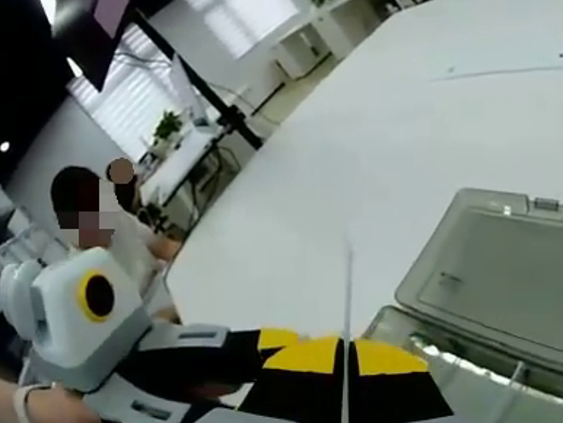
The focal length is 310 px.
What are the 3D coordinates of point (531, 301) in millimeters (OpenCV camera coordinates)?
(151, 59, 140)

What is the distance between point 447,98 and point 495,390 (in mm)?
389

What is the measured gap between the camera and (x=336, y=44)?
3.399 metres

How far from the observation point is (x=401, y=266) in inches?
10.54

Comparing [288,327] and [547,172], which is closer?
[547,172]

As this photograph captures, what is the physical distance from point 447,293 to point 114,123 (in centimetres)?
503.4

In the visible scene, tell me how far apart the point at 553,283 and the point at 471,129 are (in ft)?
0.768

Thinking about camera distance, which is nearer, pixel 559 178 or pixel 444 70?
pixel 559 178

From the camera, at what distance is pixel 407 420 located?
2.32 inches

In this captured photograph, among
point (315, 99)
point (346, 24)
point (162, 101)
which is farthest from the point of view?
point (162, 101)

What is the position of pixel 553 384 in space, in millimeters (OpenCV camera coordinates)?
(157, 112, 110)

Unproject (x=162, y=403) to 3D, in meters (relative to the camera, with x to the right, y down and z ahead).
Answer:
(-0.062, 0.091, 0.121)

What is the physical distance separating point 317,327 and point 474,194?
0.641 feet

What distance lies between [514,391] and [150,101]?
4997 mm

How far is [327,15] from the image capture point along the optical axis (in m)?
3.112

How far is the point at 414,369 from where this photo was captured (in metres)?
0.081

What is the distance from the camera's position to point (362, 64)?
73.2 cm

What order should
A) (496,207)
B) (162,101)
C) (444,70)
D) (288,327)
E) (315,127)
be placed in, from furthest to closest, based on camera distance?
(162,101) → (315,127) → (444,70) → (288,327) → (496,207)

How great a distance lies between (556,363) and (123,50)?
17.432 feet

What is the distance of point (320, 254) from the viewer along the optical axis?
364 mm

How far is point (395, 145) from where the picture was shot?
0.396 m

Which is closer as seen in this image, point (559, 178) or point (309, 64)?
point (559, 178)

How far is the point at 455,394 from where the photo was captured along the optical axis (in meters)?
0.159
